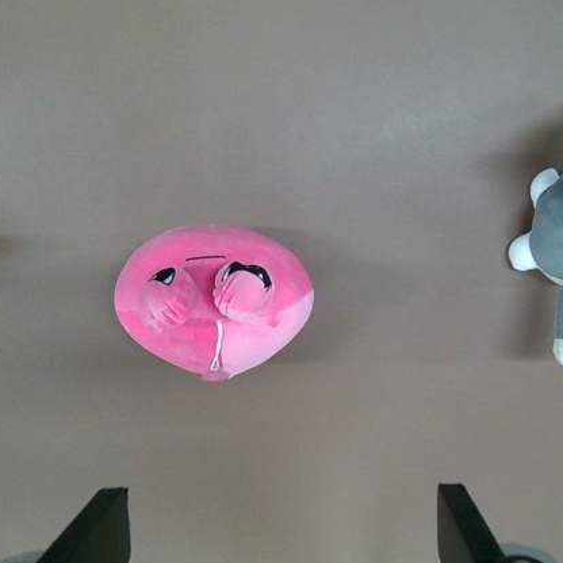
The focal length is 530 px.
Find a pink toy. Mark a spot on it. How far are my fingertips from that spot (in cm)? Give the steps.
Where the fingertips would meet: pixel (284, 494), depth ≈ 16.4 cm
Pink toy: pixel (211, 298), depth ≈ 44.4 cm
Forward = object depth - fingertip depth = 44.4 - 16.4 = 28.0 cm
Right of the fingertips ≈ -7.9 cm
Down from the fingertips ≈ -6.4 cm
Distance = sqrt(forward^2 + right^2 + down^2) = sqrt(28.0^2 + (-7.9)^2 + (-6.4)^2) = 29.8 cm
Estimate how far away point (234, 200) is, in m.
0.57
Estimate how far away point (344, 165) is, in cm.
56.6
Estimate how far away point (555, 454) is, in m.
0.65
